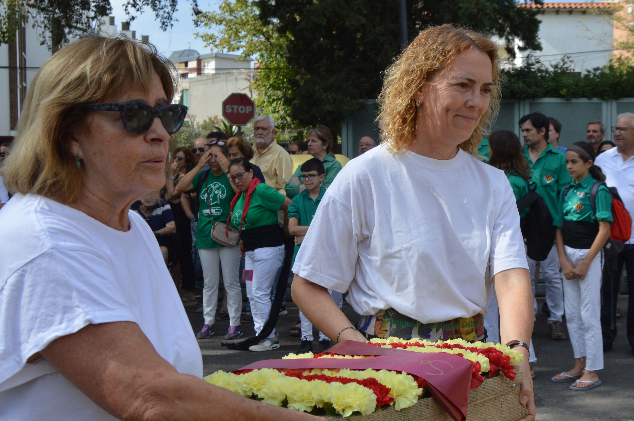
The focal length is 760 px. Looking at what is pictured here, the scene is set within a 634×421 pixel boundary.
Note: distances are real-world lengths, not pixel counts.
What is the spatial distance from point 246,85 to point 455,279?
7032 centimetres

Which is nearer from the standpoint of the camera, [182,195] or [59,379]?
[59,379]

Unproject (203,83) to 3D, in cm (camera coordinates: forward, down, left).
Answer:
(7448, -1227, 1090)

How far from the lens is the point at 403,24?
1851 centimetres

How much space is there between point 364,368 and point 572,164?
17.3ft

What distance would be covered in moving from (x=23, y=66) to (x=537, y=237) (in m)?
45.8

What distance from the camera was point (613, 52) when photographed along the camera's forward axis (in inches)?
2124

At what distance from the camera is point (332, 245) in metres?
2.47

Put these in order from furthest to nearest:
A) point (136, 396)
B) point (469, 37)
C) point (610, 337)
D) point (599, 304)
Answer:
point (610, 337) > point (599, 304) > point (469, 37) > point (136, 396)

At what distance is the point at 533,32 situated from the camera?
78.0 feet

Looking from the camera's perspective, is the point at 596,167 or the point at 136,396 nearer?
the point at 136,396

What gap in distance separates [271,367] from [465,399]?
1.62ft

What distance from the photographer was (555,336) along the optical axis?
26.5ft

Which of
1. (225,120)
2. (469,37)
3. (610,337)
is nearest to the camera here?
(469,37)

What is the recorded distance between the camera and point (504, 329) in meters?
2.30

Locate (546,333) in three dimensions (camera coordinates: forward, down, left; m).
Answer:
(8.42, 1.40, -2.61)

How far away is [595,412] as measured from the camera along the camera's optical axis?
5.51 meters

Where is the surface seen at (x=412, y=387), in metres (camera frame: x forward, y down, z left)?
(1.70, 0.40, -0.22)

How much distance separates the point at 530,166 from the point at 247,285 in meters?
3.30

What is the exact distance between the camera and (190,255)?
11.2 meters

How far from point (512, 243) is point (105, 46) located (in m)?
1.38

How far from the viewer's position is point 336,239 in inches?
97.4

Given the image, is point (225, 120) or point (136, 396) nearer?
point (136, 396)
